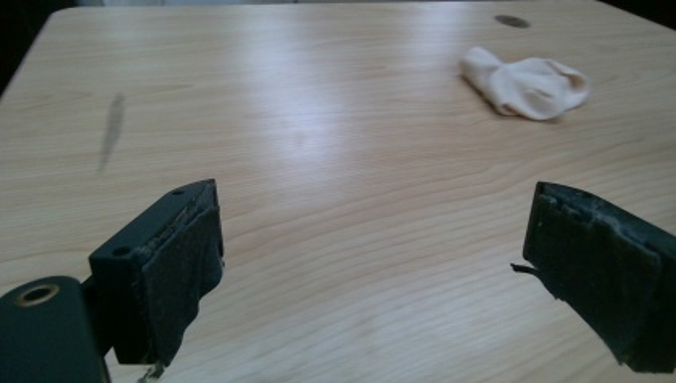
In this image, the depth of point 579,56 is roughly 40.6cm.
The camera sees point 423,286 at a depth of 16.6cm.
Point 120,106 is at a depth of 24.7cm.
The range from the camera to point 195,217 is 7.9cm.
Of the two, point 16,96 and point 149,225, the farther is point 16,96.
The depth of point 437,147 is 24.7cm.
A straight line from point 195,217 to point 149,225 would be 1.1cm long.
